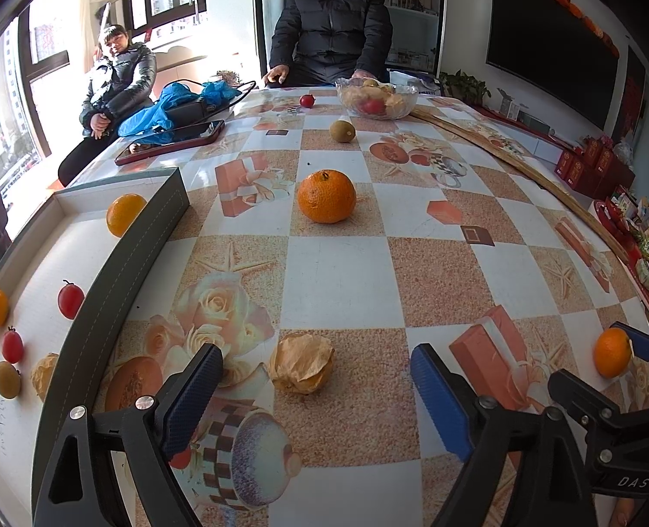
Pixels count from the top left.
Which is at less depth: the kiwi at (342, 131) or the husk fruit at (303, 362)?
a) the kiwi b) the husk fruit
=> b)
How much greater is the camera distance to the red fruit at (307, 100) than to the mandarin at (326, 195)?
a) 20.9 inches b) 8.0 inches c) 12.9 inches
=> b)
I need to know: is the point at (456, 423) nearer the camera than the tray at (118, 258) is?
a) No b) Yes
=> b)
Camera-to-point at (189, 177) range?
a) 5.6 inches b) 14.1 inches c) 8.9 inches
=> c)
